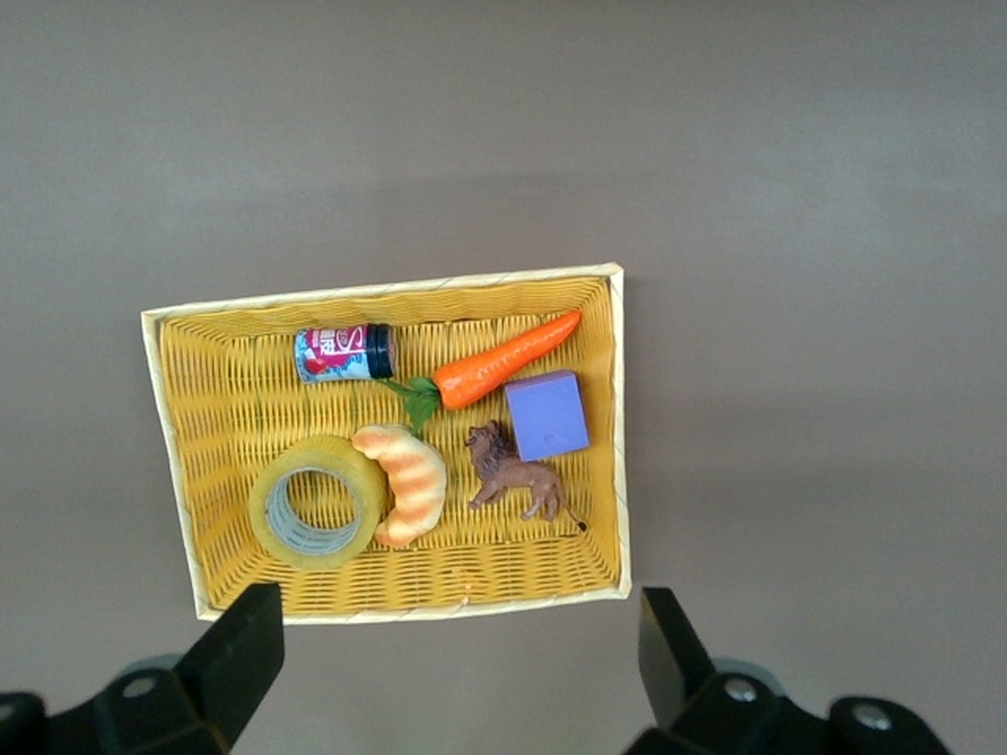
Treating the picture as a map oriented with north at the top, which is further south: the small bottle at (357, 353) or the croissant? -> The croissant.
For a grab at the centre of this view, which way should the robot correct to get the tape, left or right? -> Left.
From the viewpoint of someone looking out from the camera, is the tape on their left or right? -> Left.
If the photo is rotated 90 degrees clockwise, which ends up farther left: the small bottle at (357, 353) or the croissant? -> The croissant.
